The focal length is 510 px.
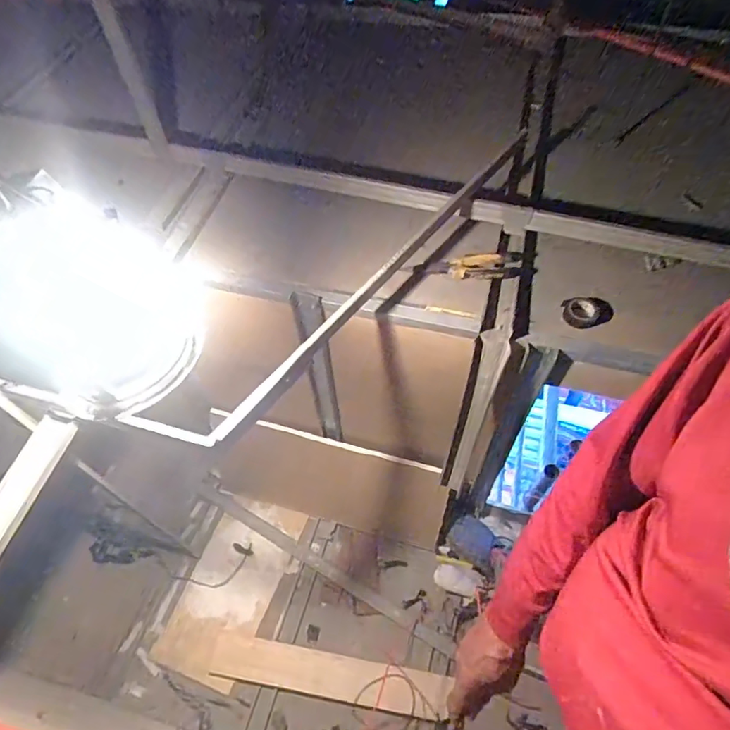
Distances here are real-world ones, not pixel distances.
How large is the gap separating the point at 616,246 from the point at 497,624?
717 mm

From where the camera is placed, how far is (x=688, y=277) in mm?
952

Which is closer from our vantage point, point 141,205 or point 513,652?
point 513,652

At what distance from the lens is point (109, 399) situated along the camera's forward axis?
18.01 inches

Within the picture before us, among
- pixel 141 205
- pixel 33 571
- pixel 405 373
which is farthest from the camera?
pixel 33 571

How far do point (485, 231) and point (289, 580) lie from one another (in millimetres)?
1127

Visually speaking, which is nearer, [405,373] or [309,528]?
[405,373]

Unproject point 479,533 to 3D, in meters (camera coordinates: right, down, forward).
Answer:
(0.351, 0.515, 1.555)

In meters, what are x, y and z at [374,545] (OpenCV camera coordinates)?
(0.029, 0.554, 1.557)

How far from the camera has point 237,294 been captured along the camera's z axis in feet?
3.178

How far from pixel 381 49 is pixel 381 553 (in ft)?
4.292

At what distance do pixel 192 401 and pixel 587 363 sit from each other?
1043 mm

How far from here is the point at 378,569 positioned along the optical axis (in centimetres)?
152.8

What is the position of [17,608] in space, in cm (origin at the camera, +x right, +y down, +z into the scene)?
(-93.5, 65.4, 136.5)

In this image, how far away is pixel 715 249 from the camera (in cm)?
96.3

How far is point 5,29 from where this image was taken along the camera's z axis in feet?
3.273

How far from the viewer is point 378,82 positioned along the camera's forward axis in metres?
1.128

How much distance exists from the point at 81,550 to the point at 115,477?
0.222 m

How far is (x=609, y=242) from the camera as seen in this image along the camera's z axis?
38.29 inches

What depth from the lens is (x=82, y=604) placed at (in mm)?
1440

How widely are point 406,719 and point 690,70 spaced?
6.497 feet

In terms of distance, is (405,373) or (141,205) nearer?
(405,373)

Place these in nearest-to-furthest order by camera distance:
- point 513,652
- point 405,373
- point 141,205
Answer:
point 513,652 → point 405,373 → point 141,205
